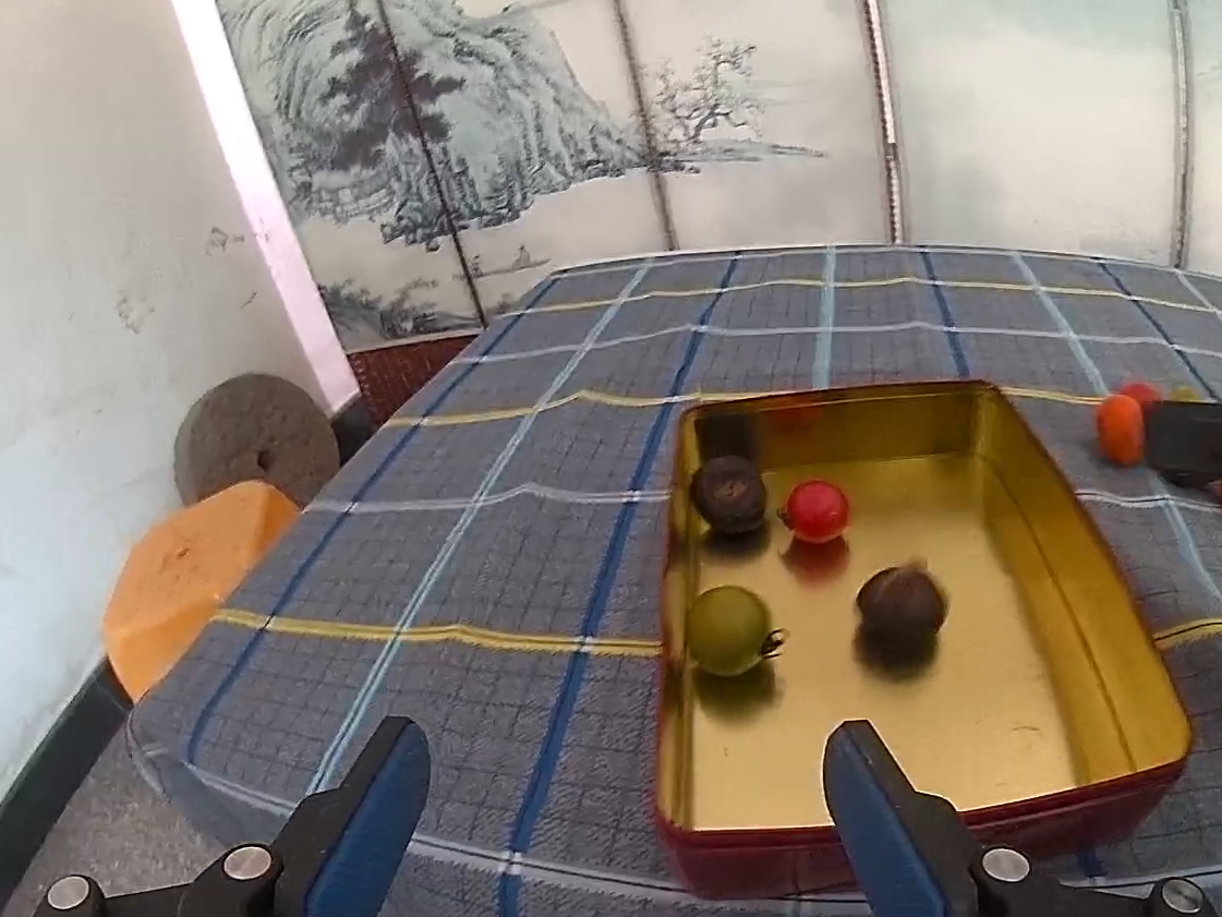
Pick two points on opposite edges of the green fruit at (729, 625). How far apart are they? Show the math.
True size ≈ 3.7 cm
Edges: (727, 585), (732, 679)
Apparent size = √((732 - 727)² + (679 - 585)²) = 94 px
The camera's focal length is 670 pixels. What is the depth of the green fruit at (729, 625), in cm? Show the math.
Depth = focal length × true size / apparent size = 670 × 3.7 / 94 = 26.4 cm
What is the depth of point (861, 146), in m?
0.86
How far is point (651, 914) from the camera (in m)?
0.20
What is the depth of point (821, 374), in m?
0.45
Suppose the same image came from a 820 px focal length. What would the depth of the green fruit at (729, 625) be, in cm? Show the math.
Depth = focal length × true size / apparent size = 820 × 3.7 / 94 = 32.3 cm
